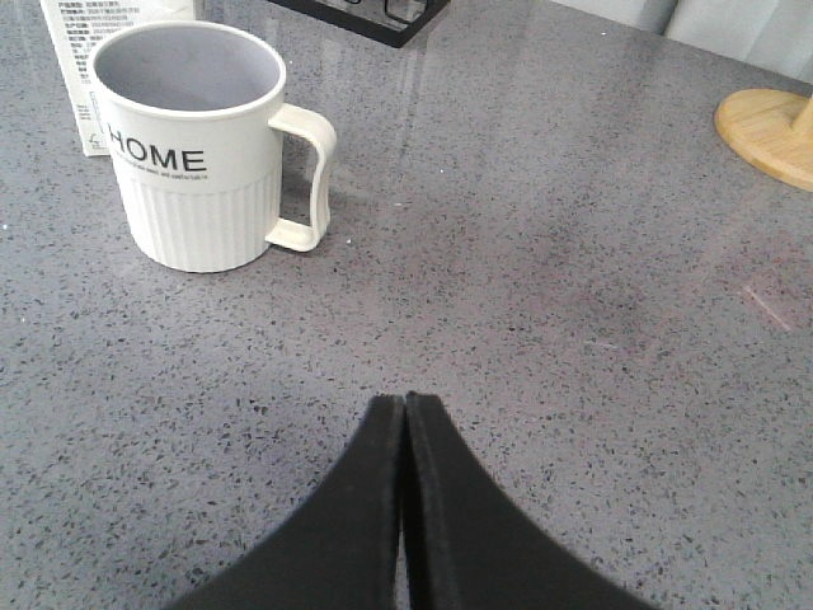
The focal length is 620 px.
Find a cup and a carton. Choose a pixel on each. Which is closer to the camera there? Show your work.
Cup: at (196, 117), depth ≈ 25.0 cm
Carton: at (80, 24), depth ≈ 31.0 cm
Comparison: 25.0 < 31.0
Closer to the camera: cup
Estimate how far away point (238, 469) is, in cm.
25.1
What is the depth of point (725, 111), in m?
0.500
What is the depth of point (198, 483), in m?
0.246
